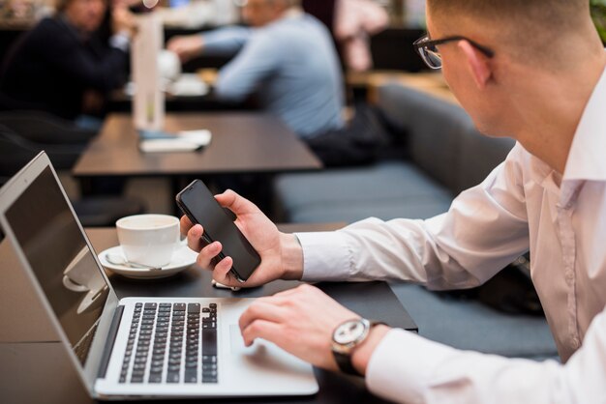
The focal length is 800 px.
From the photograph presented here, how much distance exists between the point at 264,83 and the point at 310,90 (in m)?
0.23

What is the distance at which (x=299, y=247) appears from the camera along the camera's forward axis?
132 cm

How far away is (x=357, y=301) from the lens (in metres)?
1.26

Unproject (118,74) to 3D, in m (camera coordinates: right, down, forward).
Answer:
(-1.01, -0.70, 4.39)

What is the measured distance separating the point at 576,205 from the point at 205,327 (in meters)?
0.55

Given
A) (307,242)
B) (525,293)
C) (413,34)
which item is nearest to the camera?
(307,242)

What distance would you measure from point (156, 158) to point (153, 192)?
2.46 metres

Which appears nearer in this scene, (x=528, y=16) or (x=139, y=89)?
(x=528, y=16)

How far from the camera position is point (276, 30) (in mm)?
3842

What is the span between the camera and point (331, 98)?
411 centimetres

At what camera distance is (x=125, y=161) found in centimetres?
254

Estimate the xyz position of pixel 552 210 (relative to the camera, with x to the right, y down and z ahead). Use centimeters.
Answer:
(38, 1, 122)

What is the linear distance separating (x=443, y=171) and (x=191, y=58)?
328cm

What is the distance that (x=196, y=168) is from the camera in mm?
2418

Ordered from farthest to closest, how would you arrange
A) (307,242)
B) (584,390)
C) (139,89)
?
(139,89) → (307,242) → (584,390)

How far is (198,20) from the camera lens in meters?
6.29

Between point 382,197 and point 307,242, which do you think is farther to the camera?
point 382,197

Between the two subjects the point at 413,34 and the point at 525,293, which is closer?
the point at 525,293

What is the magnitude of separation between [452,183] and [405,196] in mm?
197

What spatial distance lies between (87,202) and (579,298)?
6.74ft

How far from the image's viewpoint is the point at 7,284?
4.32ft

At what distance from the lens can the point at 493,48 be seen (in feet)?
3.57

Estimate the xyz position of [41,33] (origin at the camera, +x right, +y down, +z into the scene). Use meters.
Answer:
(-1.31, -0.84, 4.02)
